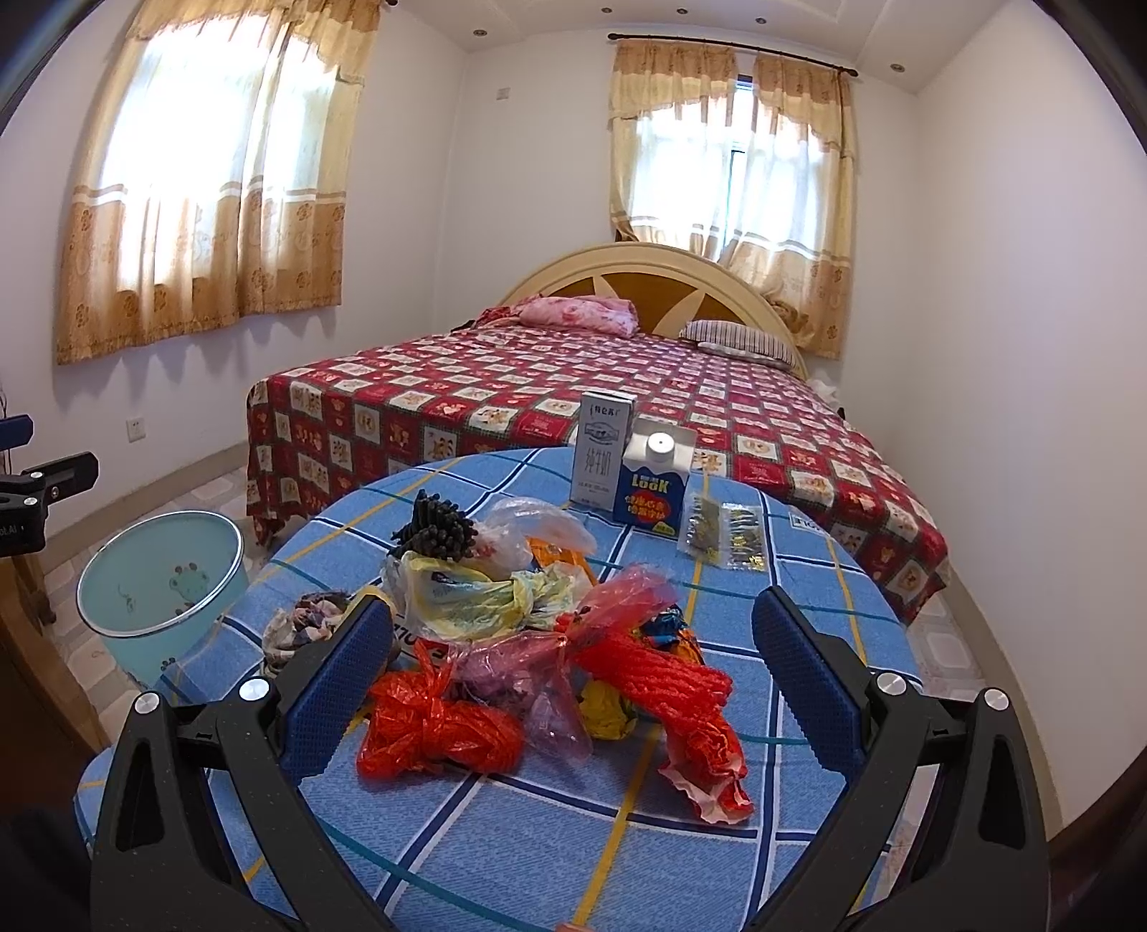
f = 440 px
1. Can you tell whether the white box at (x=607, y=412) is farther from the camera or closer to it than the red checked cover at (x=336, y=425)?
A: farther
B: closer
B
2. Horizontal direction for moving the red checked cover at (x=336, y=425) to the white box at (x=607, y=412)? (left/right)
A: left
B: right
B
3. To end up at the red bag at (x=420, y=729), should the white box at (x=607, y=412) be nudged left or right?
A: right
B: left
B
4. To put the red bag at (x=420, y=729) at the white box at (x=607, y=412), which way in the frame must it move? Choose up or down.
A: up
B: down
A
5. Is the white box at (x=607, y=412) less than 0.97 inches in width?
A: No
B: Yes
A
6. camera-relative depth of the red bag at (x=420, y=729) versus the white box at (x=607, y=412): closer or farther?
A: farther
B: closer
B
